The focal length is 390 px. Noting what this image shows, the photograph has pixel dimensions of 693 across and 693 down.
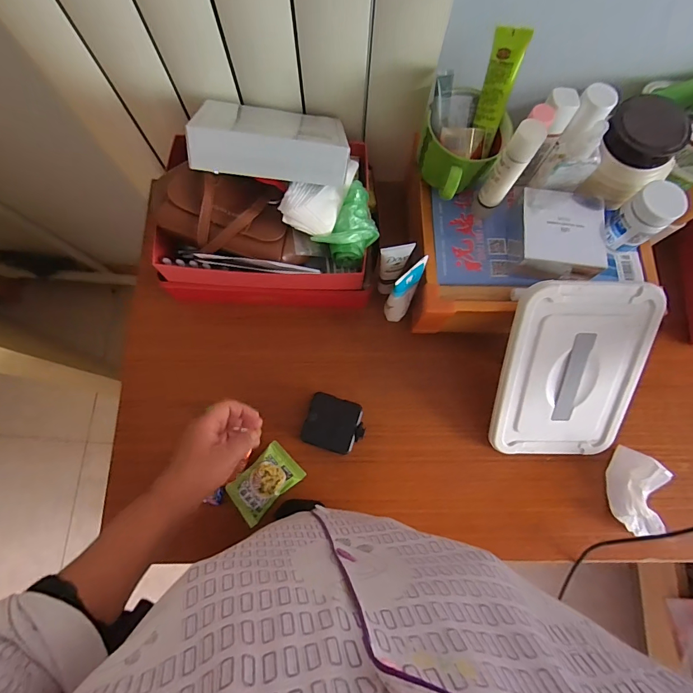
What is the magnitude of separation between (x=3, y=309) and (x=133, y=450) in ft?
3.827

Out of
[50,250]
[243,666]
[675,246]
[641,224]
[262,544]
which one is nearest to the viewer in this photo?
[243,666]

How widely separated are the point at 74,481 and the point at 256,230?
1.237 metres

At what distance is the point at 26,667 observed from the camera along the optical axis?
26.3cm

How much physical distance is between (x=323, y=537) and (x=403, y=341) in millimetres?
337

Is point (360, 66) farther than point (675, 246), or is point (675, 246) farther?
point (675, 246)

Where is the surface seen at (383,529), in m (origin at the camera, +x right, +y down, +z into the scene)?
(0.033, 0.160, 0.337)

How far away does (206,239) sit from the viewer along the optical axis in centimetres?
47.9

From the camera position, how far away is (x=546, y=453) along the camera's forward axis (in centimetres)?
54.6

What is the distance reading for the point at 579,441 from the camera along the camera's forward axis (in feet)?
1.756

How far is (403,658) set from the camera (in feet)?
0.627

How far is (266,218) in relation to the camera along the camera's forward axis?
49.0 centimetres

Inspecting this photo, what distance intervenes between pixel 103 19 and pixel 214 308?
0.393m

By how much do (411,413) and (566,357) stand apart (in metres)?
0.219

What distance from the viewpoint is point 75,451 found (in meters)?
1.270

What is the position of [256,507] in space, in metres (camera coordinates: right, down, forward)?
(-0.119, 0.214, 0.511)

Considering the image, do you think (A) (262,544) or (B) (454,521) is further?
(B) (454,521)

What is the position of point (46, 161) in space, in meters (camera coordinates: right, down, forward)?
(-0.838, -0.517, 1.079)

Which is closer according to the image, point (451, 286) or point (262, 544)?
point (262, 544)

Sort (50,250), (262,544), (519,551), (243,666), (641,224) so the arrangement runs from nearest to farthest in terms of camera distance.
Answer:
(243,666)
(262,544)
(641,224)
(519,551)
(50,250)

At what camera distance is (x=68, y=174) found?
1127 millimetres

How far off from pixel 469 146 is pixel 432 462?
41.3cm

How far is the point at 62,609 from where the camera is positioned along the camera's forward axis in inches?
11.30
